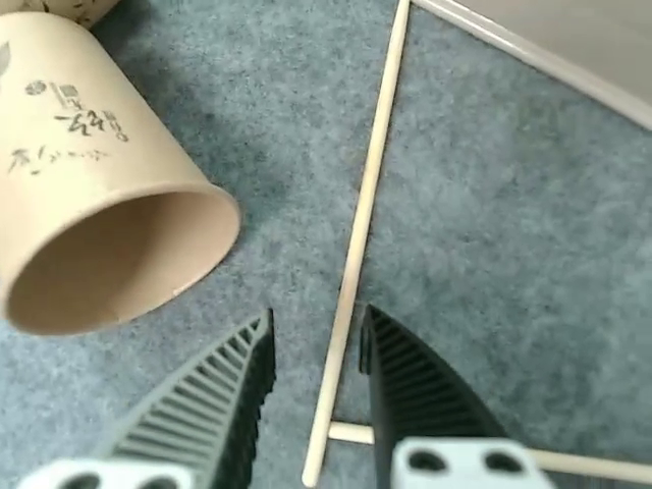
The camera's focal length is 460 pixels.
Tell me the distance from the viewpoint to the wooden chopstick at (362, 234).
15.0cm
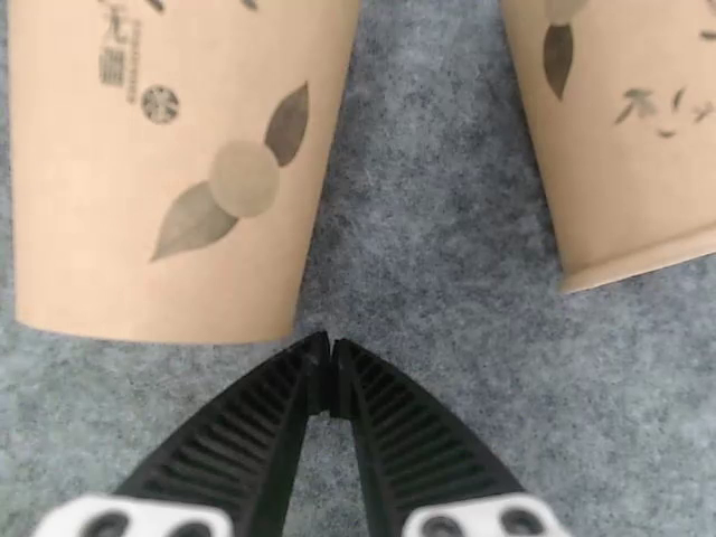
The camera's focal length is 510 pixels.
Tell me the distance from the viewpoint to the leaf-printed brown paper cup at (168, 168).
8.5cm
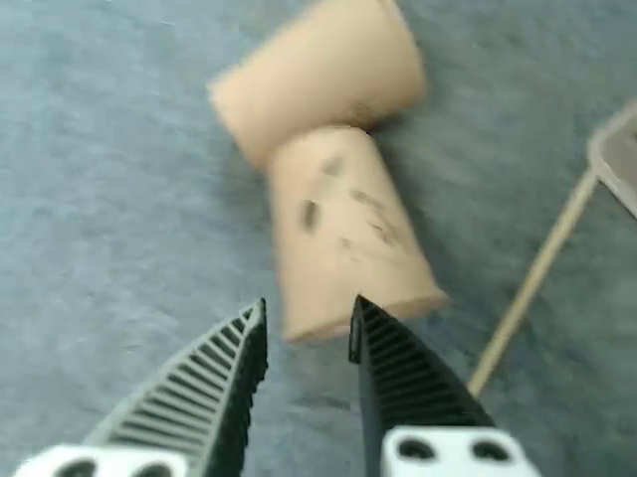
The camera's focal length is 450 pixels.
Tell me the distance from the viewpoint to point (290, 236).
18.7cm
